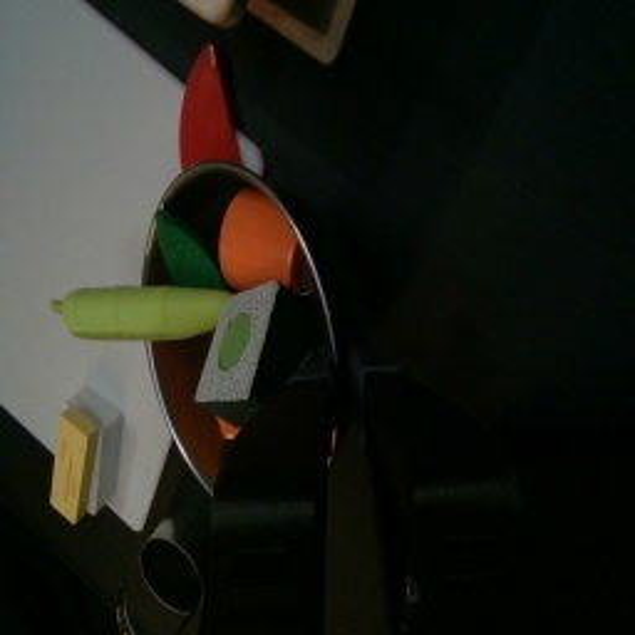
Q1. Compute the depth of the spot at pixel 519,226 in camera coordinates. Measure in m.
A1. Approximately 0.163 m

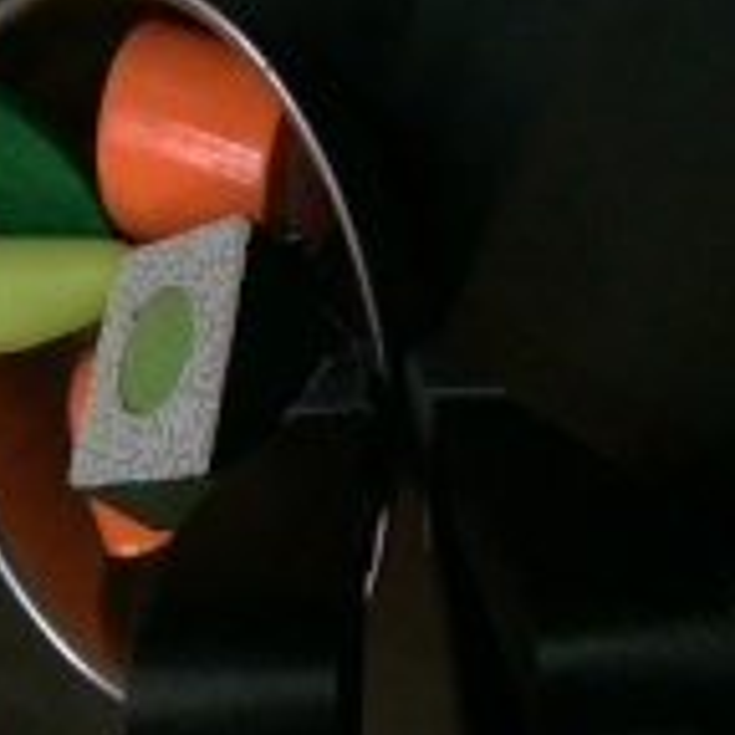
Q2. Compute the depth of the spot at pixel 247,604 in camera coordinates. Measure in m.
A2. Approximately 0.076 m

